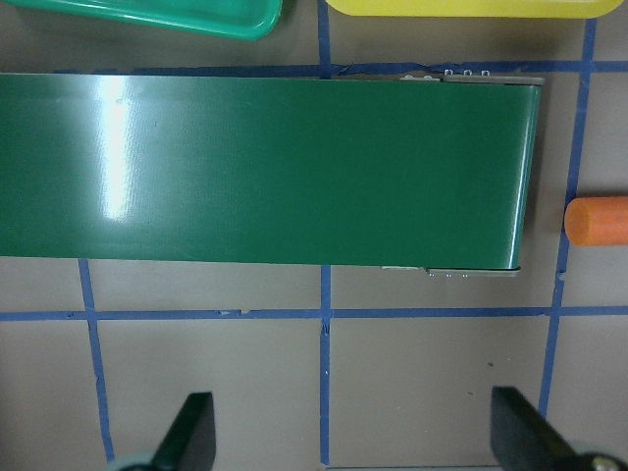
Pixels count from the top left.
Input: Tell me whether the hand should shift up or down, as the wrist camera sees it, to point at the plain orange cylinder.
Output: up
Input: Would a 34 centimetres advance of the TCP along its approach vector fall short of the plain orange cylinder? Write 1 for yes and 0 for no.
Output: 0
Input: Please say if the plain orange cylinder is on the left or right of the tool.
Output: right
